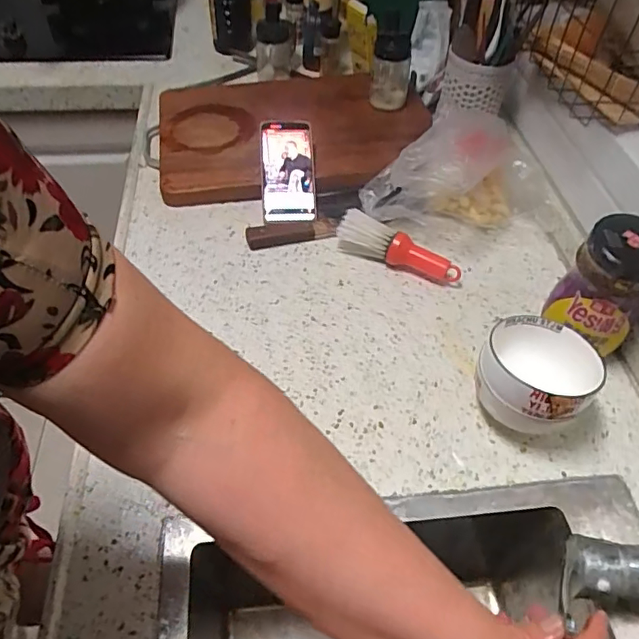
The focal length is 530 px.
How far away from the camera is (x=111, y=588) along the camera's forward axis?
0.442m

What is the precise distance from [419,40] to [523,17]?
20.3 centimetres

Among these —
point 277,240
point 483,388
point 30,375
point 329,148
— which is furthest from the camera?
point 329,148

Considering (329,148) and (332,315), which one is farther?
(329,148)

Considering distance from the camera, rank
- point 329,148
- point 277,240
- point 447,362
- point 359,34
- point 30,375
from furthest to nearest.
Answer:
point 359,34, point 329,148, point 277,240, point 447,362, point 30,375

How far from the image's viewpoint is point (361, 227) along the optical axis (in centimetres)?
67.8

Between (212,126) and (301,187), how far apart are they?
0.707 feet

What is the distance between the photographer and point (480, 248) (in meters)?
0.717

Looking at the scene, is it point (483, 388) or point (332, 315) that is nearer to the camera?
point (483, 388)

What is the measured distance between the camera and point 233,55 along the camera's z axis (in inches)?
41.90

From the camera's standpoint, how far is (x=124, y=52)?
1.130 meters

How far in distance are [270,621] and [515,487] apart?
1.065 feet

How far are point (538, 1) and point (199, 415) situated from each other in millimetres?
780

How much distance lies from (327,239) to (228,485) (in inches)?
19.03

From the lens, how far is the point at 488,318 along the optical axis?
2.082 ft

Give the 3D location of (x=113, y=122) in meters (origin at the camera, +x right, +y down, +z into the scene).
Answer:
(-0.399, -0.381, 1.025)

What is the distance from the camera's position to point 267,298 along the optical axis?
654 millimetres

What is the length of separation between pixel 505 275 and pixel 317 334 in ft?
0.875

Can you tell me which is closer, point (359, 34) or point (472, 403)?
point (472, 403)

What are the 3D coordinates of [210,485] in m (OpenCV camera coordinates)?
(-0.054, 0.082, 0.263)

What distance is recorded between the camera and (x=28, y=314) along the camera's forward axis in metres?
0.201

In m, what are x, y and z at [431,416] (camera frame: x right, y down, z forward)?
(0.117, 0.101, 0.554)

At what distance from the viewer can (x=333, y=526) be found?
0.257 meters
